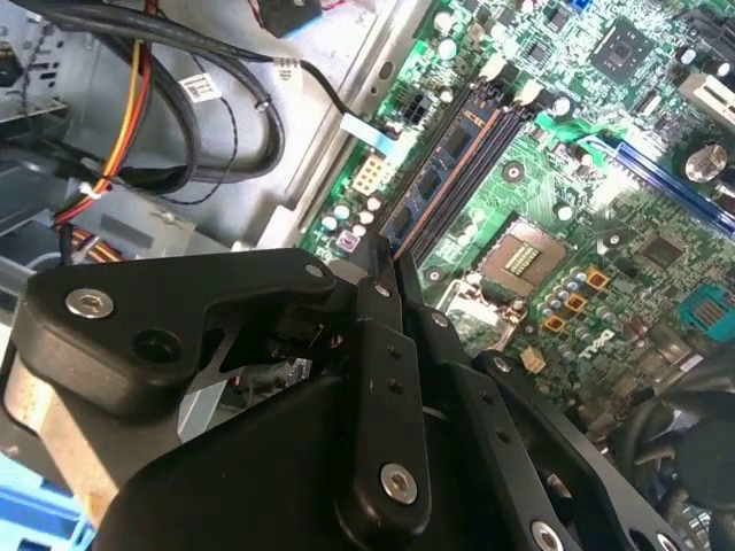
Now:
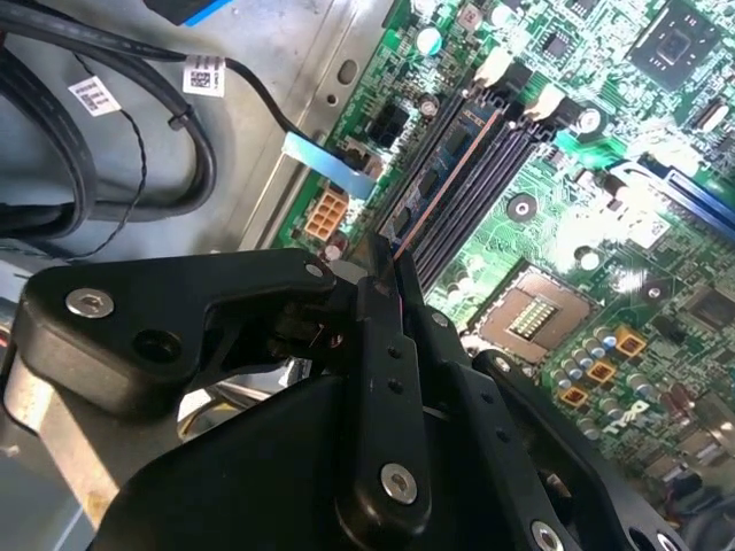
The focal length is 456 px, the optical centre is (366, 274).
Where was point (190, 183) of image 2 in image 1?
[264, 153]
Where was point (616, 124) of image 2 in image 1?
[581, 109]
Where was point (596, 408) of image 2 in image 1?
[573, 336]
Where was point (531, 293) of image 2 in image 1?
[520, 238]
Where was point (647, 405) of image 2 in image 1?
[613, 334]
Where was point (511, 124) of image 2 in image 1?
[505, 108]
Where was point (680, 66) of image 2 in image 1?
[626, 67]
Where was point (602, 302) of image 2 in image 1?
[575, 247]
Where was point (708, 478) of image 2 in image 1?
[659, 391]
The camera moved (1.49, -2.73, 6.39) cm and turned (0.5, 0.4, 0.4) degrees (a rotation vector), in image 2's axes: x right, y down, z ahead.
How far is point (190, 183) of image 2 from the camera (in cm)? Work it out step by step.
In image 1: (264, 153)
Lens distortion: small
With the camera's turn undone = (264, 153) rotated by (-0.5, -0.4, -0.4) degrees = (260, 158)
Parallax in x = 260 - 190 = 70 px
Pixels from centre = 260 - 366 = -106 px
Depth = (focal length * move right - pixels from centre * move ahead) / parallax = (456 * 1.49 - (-106) * 6.39) / 70 = (679.44 - (-677.34)) / 70 = 1356.78 / 70 = 19.4 cm
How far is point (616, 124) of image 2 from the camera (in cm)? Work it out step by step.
In image 1: (581, 109)
Lens distortion: small
With the camera's turn undone = (581, 109) rotated by (-0.5, -0.4, -0.4) degrees = (575, 113)
Parallax in x = 575 - 616 = -41 px
Pixels from centre = 575 - 366 = 209 px
Depth = (focal length * move right - pixels from centre * move ahead) / parallax = (456 * 1.49 - 209 * 6.39) / (-41) = (679.44 - 1335.51) / (-41) = -656.07 / (-41) = 16.0 cm
